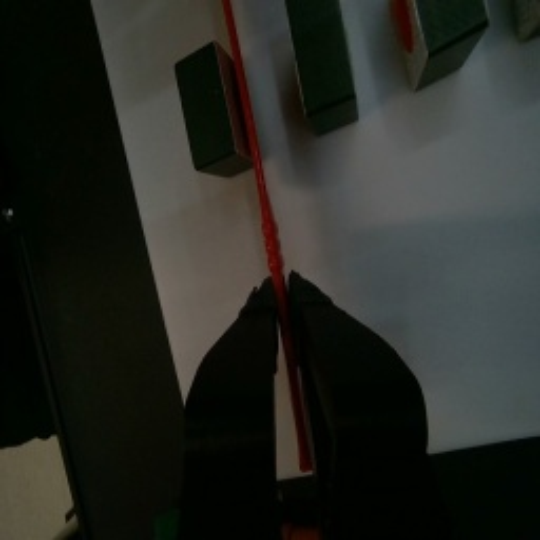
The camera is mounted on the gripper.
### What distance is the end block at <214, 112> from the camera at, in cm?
13.6 centimetres

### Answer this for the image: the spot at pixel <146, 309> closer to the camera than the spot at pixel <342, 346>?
no

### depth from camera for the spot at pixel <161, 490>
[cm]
21.1 centimetres

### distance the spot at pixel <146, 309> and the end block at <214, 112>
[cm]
10.2 centimetres

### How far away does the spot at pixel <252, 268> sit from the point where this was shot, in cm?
17.9 centimetres

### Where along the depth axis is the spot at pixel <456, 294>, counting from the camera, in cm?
15.7 centimetres

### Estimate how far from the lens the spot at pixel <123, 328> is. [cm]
20.2 centimetres

